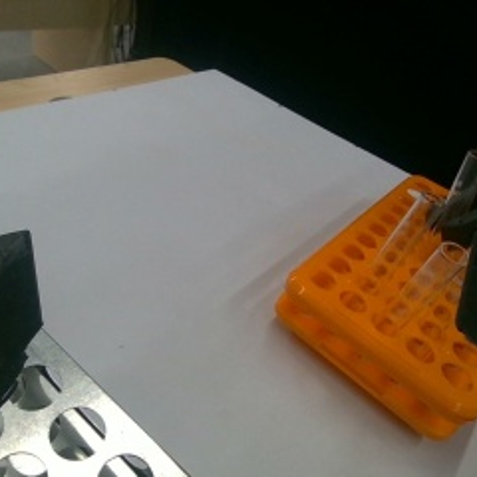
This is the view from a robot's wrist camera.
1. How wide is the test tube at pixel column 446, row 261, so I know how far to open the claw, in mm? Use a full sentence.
The real width of the test tube at pixel column 446, row 261 is roughly 16 mm.
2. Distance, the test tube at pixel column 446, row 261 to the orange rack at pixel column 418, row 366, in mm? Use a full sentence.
The straight-line distance between the test tube at pixel column 446, row 261 and the orange rack at pixel column 418, row 366 is 64 mm.
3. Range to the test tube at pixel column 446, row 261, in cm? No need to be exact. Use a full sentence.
Looking through the camera, the test tube at pixel column 446, row 261 is about 21 cm away.
